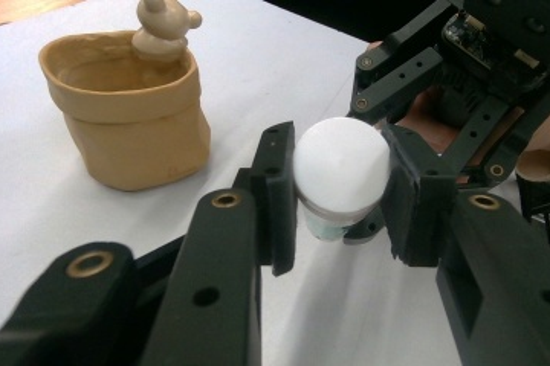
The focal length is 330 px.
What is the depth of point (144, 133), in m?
0.18
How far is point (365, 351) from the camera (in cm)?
18.3
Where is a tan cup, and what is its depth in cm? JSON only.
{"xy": [127, 98], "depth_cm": 16.5}
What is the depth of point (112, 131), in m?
0.18
